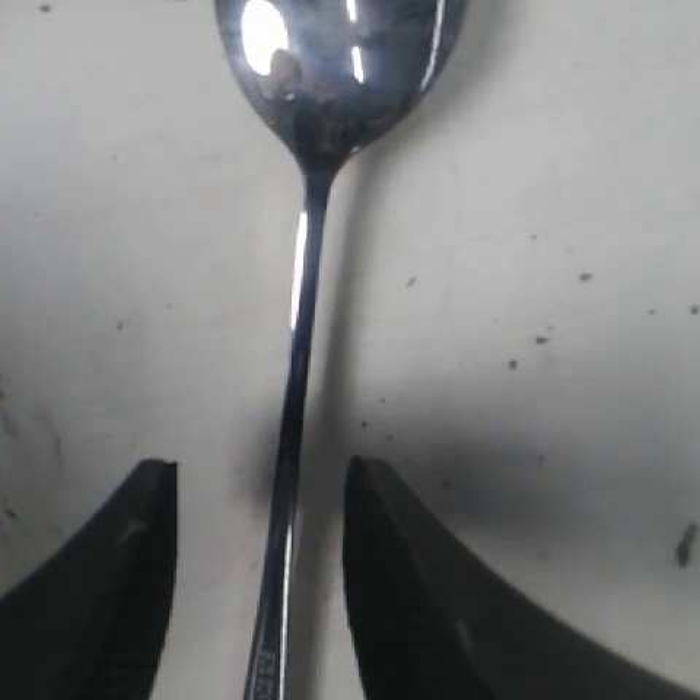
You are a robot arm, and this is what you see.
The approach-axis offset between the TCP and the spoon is 11 mm.
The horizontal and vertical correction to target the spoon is 10 mm right and 69 mm up.
